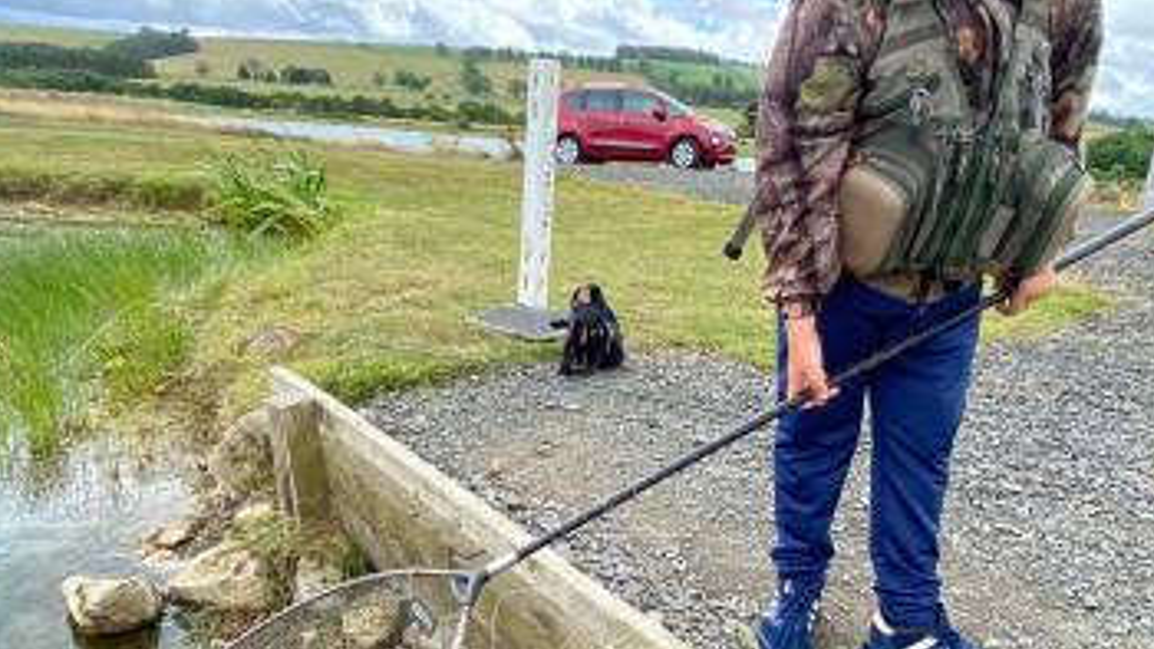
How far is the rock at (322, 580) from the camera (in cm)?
432.0
